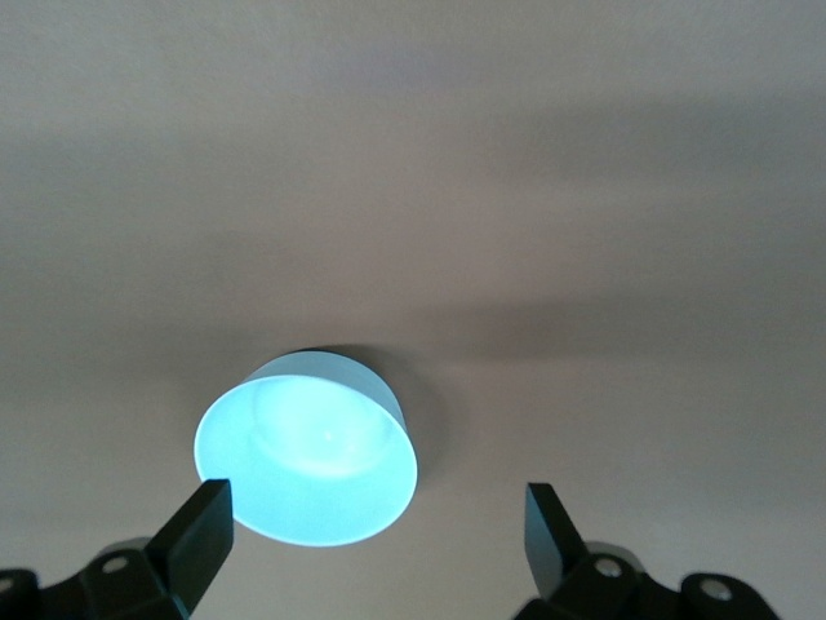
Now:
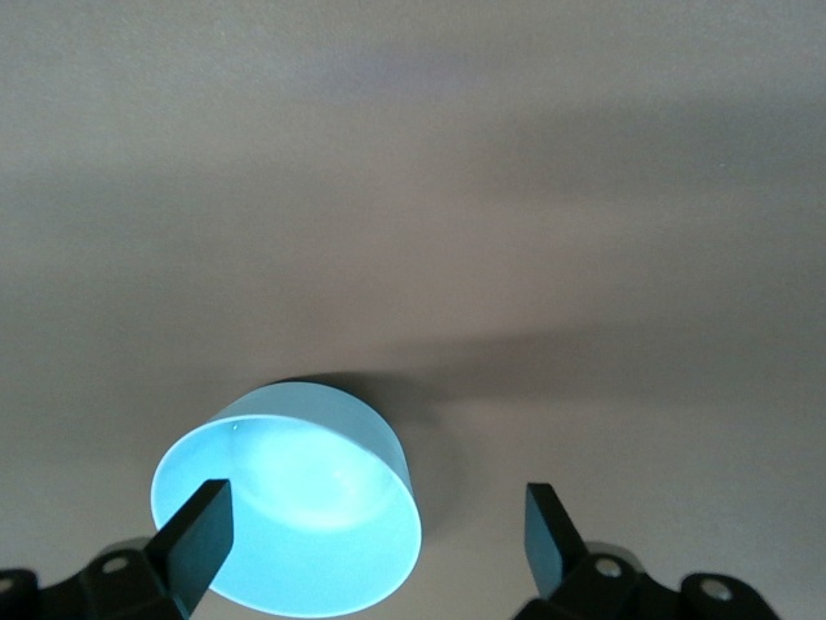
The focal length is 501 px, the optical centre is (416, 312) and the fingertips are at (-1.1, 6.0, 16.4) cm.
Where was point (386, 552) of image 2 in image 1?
[384, 495]
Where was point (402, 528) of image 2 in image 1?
[398, 476]
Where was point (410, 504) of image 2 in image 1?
[408, 455]
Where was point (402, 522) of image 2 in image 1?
[398, 471]
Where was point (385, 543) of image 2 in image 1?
[383, 488]
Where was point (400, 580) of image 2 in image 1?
[395, 517]
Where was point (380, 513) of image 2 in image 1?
[379, 463]
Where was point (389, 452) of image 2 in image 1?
[393, 408]
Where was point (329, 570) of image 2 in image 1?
[335, 510]
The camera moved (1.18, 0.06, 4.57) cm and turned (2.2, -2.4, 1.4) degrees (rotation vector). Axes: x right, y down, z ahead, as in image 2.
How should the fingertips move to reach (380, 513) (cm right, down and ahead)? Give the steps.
Same point in image 1: (379, 463)
Lens distortion: small
With the camera's turn undone = (379, 463) rotated by (-2.2, 2.4, -1.4) degrees = (404, 485)
Parallax in y = 485 - 513 = -28 px
Pixels from centre = 485 - 312 = 173 px
Depth = (focal length · move down - pixels from centre · move ahead) / parallax = (501 · 0.06 - 173 · 4.57) / (-28) = (30.06 - 790.61) / (-28) = -760.55 / (-28) = 27.2 cm
Right of the camera = (x - centre x) · depth / focal length = (380 - 416) · 27.2 / 501 = -2.0 cm
Down from the camera = (y - centre y) · depth / focal length = (513 - 312) · 27.2 / 501 = 10.9 cm
Offset = (right, down, depth) - fingertips = (-2.0, 10.9, 27.2) - (-1.1, 6.0, 16.4) = (-0.9, 4.9, 10.8) cm
Between the fingers? no
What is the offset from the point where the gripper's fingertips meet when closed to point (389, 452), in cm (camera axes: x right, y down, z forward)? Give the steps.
Same point in image 1: (393, 408)
Lens distortion: small
With the camera's turn undone = (393, 408) rotated by (-2.2, 2.4, -1.4) degrees = (417, 428)
Parallax in x = 417 - 389 = 28 px
Pixels from centre = 417 - 416 = 1 px
Depth = (focal length · move right - pixels from centre · move ahead) / parallax = (501 · 1.18 - 1 · 4.57) / 28 = (591.18 - 4.57) / 28 = 586.61 / 28 = 21.0 cm
Right of the camera = (x - centre x) · depth / focal length = (389 - 416) · 21.0 / 501 = -1.1 cm
Down from the camera = (y - centre y) · depth / focal length = (452 - 312) · 21.0 / 501 = 5.9 cm
Offset = (right, down, depth) - fingertips = (-1.1, 5.9, 21.0) - (-1.1, 6.0, 16.4) = (0.0, -0.1, 4.6) cm
Between the fingers? no
